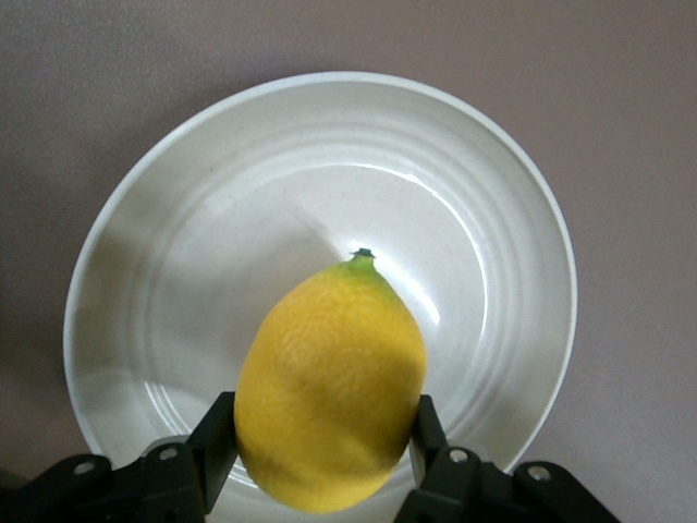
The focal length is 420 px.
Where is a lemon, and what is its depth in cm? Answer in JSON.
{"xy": [332, 373], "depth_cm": 12.0}
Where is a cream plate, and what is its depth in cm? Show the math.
Pixel: (306, 169)
Edges: (76, 268), (574, 271)
Apparent size = √((574 - 76)² + (271 - 268)²) = 498 px
Real size ≈ 18.8 cm
Distance = focal length · real size / apparent size = 420 · 18.8 / 498 = 15.9 cm
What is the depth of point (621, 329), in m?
0.225
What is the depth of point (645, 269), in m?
0.220
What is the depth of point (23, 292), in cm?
15.2
